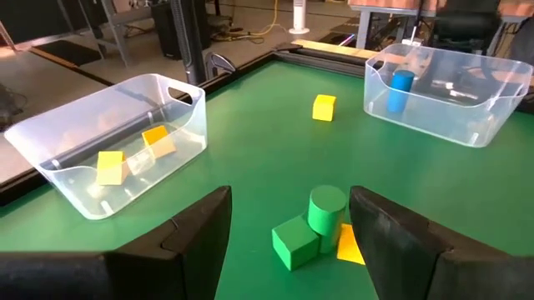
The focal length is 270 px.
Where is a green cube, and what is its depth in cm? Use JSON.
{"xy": [294, 244], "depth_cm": 22.8}
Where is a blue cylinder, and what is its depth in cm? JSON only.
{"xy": [403, 88], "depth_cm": 40.7}
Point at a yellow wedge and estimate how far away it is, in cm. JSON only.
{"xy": [349, 247], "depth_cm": 24.6}
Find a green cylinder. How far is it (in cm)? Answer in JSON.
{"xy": [328, 207], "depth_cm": 21.8}
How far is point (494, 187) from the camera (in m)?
0.307
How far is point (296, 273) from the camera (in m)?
0.238
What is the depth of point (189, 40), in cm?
182.9
